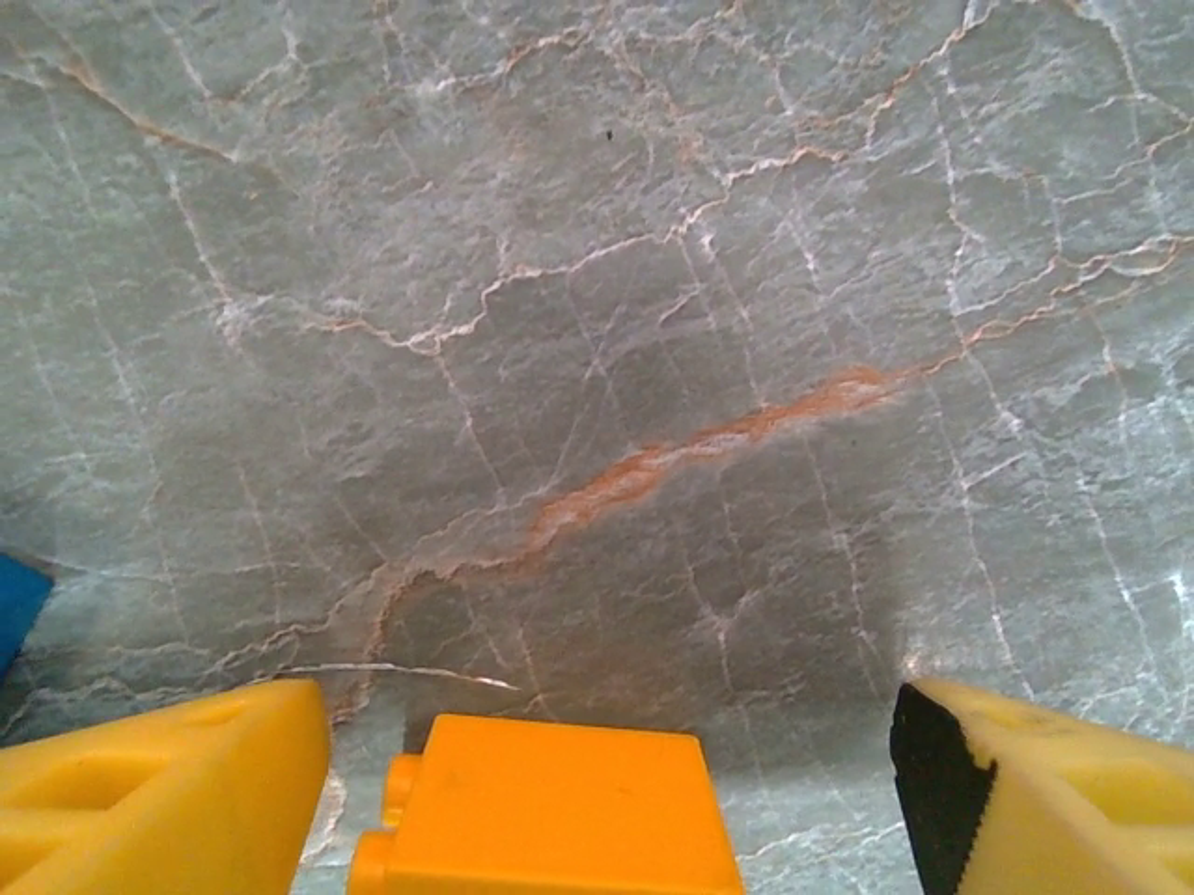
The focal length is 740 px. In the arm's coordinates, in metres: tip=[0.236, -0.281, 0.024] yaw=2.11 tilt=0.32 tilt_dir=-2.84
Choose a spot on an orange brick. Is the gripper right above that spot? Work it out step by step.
Orange brick: pixel (545, 808)
Spot straight below the gripper: (591, 676)
Offset right in the picture ≈ -0.007 m
Offset up in the picture ≈ -0.005 m
Picture right, in the arm's axes = (cos(yaw), sin(yaw)) = (cos(2.11), sin(2.11)) = (-0.513, 0.858)
Picture up, in the arm's axes = (-sin(yaw), cos(yaw)) = (-0.858, -0.513)
Move = offset right * picture right + offset up * picture up = -0.007 * (-0.513, 0.858) + (-0.005) * (-0.858, -0.513) = (0.008, -0.003) m
New position = tip + move = (0.236, -0.281) + (0.008, -0.003) = (0.244, -0.284) m
Length of the move = sqrt(0.008^2 + (-0.003)^2) = 0.009 m
Lined up (within 0.02 m)? 0.009 < 0.02, so yes
